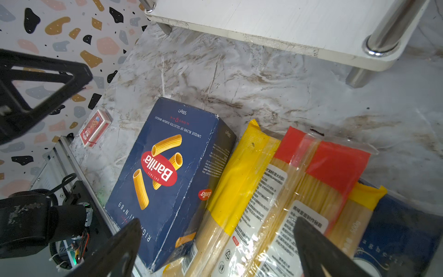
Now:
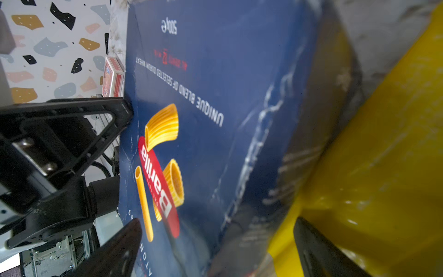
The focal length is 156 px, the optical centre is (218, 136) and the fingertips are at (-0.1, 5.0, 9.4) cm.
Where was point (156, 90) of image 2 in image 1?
[167, 130]
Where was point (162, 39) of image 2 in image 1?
[177, 114]
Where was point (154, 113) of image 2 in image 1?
[163, 139]
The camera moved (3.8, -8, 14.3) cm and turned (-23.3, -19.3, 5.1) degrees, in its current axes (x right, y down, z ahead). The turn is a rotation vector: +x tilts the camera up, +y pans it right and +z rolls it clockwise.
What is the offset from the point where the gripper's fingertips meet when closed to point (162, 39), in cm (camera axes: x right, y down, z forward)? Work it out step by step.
In image 1: (177, 114)
Lens distortion: small
Without the rotation = (177, 114) rotated by (23.3, 19.3, -5.1) degrees = (224, 45)
Parallax in x = 224 - 162 = 62 px
Pixels from centre = 224 - 218 = 6 px
Depth = (focal length · move right - pixels from centre · move ahead) / parallax = (156 · 3.8 - 6 · 14.3) / 62 = (592.8 - 85.8) / 62 = 507 / 62 = 8.2 cm
Right of the camera ≈ -2.9 cm
Down from the camera ≈ -4.8 cm
From the fingertips = (right, down, depth) - fingertips = (-2.9, -4.8, 8.2) - (-0.1, 5.0, 9.4) = (-2.8, -9.8, -1.2) cm
Would closing now pinch that exact spot? no
